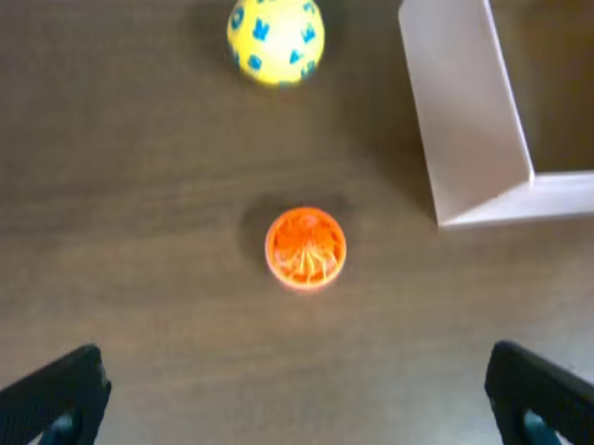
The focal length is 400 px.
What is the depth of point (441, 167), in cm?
28.3
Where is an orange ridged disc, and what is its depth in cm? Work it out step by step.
Location: (306, 241)
Edge pixels: (305, 208), (305, 289)
Size in pixels = 289 - 208 = 81 px
Real size ~ 5.2 cm
Distance = focal length * real size / size in pixels = 400 * 5.2 / 81 = 25.7 cm
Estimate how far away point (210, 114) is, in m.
0.298
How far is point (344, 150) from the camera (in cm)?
30.1
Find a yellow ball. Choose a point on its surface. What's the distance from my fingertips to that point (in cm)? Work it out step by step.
Where the fingertips would meet: pixel (296, 365), depth ~ 9.5 cm
Yellow ball: pixel (276, 26), depth ~ 25.1 cm
Forward = object depth - fingertip depth = 25.1 - 9.5 = 15.6 cm
Right of the fingertips ~ -1.4 cm
Down from the fingertips ~ -15.7 cm
Total distance = sqrt(forward**2 + right**2 + down**2) = sqrt(15.6**2 + (-1.4)**2 + (-15.7)**2) = 22.2 cm
